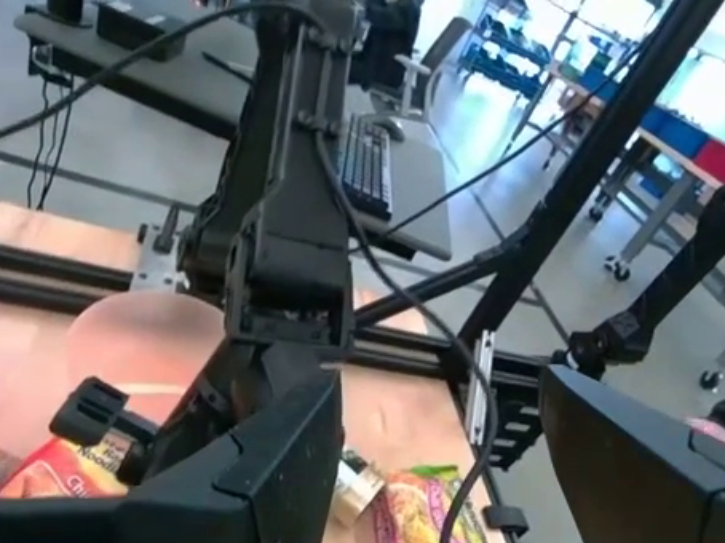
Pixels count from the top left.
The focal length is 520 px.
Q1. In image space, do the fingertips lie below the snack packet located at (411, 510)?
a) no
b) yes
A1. a

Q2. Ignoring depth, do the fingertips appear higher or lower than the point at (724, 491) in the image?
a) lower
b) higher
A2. b

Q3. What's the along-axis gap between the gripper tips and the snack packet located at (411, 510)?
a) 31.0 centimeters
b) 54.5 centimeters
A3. a

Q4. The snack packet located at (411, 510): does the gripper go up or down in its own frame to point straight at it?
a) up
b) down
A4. b

